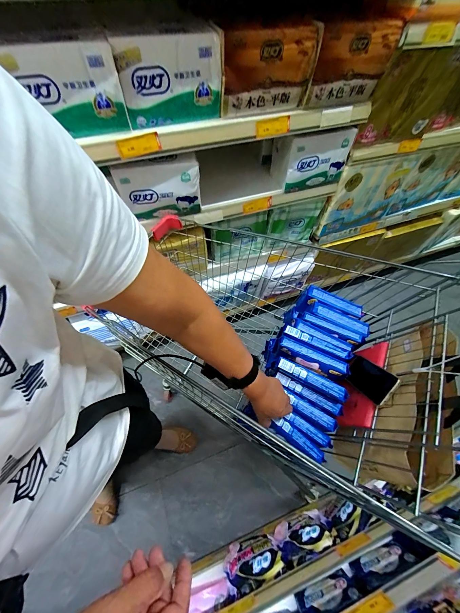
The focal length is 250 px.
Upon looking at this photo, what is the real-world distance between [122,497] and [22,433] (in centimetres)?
112.9

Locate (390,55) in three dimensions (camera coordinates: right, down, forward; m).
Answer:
(0.375, -0.587, 0.580)

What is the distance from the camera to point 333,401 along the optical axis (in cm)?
59.0

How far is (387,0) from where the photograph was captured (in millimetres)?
521

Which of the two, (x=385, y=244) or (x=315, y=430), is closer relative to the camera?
(x=315, y=430)

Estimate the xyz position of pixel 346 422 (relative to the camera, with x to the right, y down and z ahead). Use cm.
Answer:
(26.3, 26.3, 56.4)

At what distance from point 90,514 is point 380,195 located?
5.627 feet

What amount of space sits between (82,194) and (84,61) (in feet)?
1.790

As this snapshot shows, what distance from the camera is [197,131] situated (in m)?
0.611

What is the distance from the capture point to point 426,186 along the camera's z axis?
107.6 centimetres

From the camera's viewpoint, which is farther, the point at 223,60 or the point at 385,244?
the point at 385,244

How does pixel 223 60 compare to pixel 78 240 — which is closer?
pixel 78 240

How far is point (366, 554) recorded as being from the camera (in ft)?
2.063

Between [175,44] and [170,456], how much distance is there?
4.361ft

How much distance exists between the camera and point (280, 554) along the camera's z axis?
2.433 feet

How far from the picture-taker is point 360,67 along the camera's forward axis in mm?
590

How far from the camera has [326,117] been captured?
2.255 ft

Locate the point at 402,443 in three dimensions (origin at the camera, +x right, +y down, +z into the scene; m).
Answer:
(0.305, 0.244, 0.442)

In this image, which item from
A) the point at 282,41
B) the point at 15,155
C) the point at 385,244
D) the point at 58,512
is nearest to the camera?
the point at 15,155

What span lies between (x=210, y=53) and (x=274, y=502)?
1444 mm

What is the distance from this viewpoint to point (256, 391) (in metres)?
0.455

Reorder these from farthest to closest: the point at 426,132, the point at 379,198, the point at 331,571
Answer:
the point at 379,198 → the point at 426,132 → the point at 331,571

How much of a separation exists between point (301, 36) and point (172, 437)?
53.00 inches
